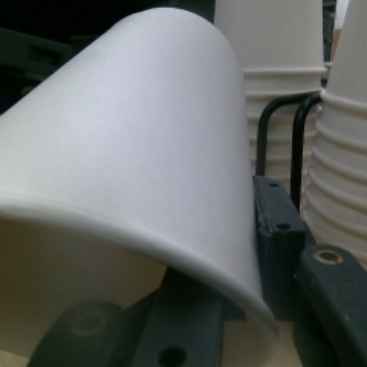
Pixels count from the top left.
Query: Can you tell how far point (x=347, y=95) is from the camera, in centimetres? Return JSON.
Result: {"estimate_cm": 15.3}
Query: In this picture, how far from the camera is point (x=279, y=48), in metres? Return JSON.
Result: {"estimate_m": 0.202}
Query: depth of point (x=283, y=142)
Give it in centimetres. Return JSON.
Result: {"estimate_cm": 21.9}
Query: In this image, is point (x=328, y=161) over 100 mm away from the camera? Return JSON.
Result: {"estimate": true}
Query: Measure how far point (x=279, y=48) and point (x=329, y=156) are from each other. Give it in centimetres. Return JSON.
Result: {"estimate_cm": 8.0}
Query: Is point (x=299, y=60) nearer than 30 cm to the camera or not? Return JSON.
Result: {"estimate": true}
